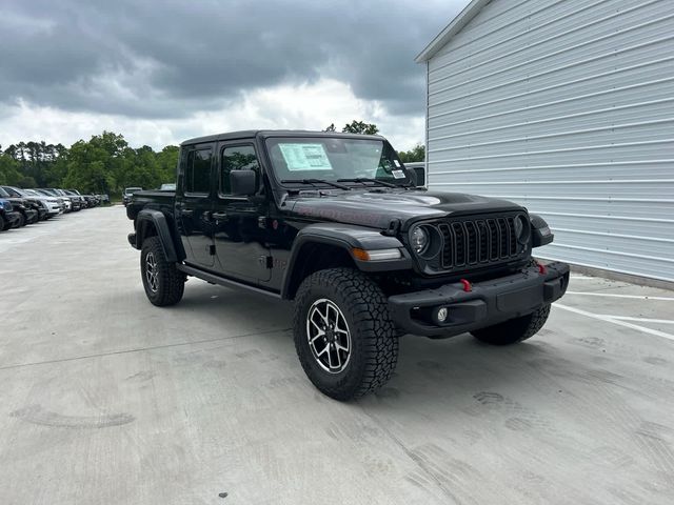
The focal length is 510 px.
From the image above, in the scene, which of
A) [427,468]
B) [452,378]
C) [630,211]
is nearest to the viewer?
[427,468]

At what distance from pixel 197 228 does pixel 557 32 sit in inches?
261

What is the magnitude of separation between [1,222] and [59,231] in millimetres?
1761

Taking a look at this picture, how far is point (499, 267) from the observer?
11.5ft

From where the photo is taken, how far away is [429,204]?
3389 millimetres

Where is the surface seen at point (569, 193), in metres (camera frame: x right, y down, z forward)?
(3.68, -0.94, 8.04)

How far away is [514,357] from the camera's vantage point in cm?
407

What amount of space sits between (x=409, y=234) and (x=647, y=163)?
17.7 feet

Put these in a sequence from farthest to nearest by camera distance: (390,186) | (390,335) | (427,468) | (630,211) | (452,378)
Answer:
(630,211)
(390,186)
(452,378)
(390,335)
(427,468)

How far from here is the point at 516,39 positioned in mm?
8930

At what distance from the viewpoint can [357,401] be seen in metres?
3.28

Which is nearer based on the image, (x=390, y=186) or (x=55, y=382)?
(x=55, y=382)

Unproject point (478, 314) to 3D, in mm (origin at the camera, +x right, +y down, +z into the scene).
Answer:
(828, 360, 2963)

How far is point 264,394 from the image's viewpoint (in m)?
3.44

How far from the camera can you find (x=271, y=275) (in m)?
4.08

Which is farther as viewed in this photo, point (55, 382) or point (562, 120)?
point (562, 120)

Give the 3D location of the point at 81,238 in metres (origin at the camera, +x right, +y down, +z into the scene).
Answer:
(-7.58, -0.42, 15.04)

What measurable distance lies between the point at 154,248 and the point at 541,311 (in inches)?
160

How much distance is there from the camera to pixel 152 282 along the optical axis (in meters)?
5.96

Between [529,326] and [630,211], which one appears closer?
[529,326]

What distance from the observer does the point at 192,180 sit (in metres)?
5.16

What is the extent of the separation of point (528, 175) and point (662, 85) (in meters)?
2.61

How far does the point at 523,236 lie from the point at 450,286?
1.04 m
